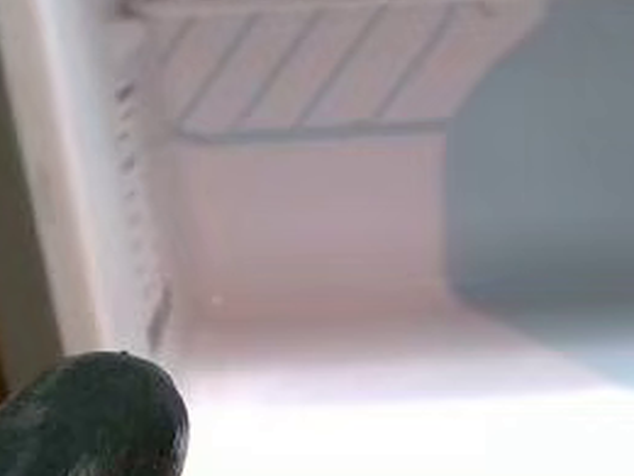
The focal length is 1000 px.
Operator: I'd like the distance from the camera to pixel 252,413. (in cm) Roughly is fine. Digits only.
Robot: 46
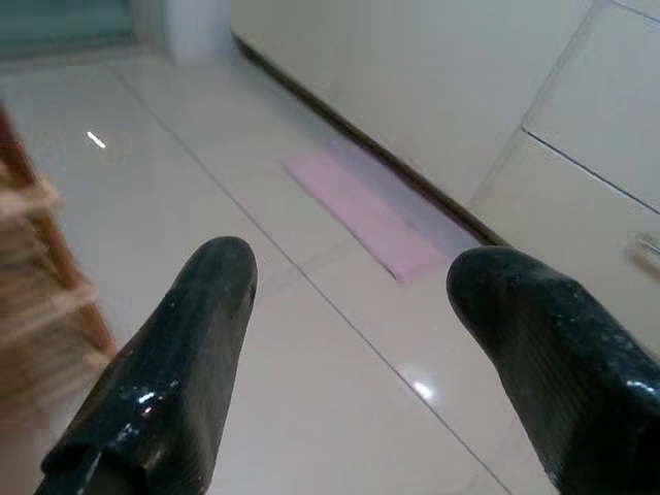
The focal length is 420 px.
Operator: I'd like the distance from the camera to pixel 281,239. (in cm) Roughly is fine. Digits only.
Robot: 93
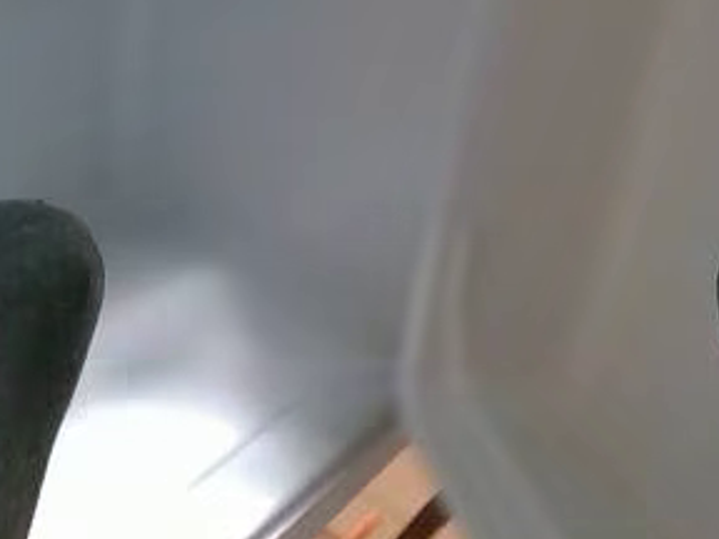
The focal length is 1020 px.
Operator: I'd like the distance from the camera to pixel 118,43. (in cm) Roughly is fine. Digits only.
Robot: 46
